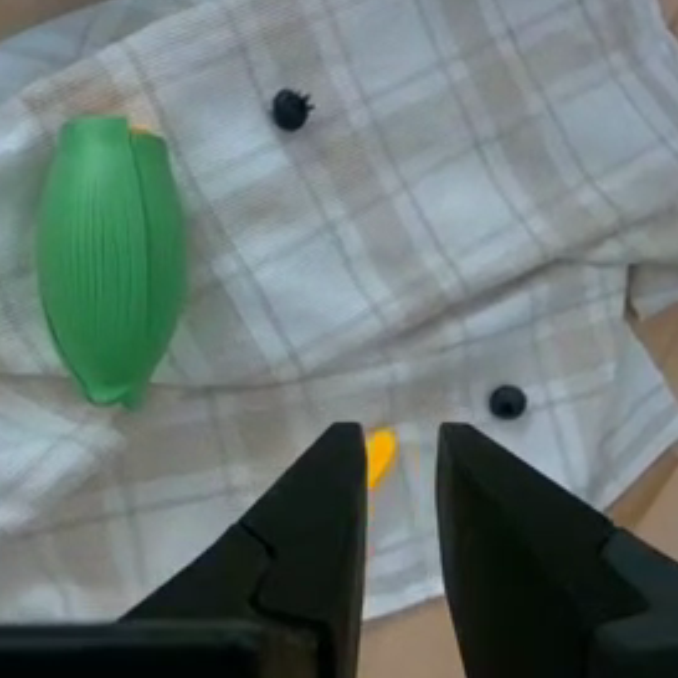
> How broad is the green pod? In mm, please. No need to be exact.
44mm
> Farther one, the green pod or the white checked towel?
Looks like the white checked towel.
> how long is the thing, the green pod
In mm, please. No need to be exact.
It measures roughly 89mm.
